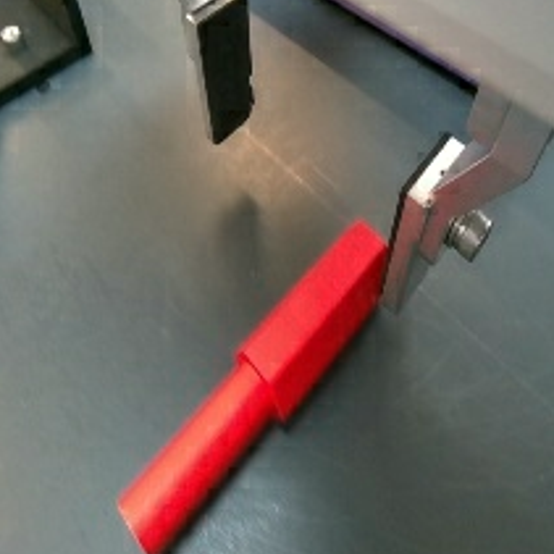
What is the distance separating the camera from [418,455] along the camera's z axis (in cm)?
12.5

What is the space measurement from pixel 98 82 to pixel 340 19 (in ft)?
0.451

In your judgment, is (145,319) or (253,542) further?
(145,319)

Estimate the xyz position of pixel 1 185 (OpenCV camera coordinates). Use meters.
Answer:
(-0.124, -0.031, 0.184)

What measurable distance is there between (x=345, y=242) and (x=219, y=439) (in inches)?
2.47

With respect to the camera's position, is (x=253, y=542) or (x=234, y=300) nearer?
(x=253, y=542)

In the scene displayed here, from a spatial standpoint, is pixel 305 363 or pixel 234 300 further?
pixel 234 300

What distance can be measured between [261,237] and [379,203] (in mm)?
51

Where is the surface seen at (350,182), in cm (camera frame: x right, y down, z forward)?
(3.2, -3.1, 17.9)

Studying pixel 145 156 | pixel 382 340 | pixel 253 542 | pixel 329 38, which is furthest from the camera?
pixel 329 38

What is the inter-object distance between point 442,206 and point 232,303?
0.078 meters

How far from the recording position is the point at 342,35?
231mm

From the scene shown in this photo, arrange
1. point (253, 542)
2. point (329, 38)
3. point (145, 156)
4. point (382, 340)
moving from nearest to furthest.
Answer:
point (253, 542) → point (382, 340) → point (145, 156) → point (329, 38)

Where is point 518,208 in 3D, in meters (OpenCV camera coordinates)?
(0.101, -0.022, 0.169)

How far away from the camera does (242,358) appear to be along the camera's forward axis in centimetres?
12.4

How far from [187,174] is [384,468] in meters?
0.122

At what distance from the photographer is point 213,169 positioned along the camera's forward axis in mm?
185

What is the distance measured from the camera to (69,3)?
0.689 feet

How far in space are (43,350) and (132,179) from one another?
0.067 meters

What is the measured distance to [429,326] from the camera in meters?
0.145

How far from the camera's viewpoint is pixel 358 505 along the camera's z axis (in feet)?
0.392

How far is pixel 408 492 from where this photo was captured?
12.0 centimetres

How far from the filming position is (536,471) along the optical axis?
0.122 m
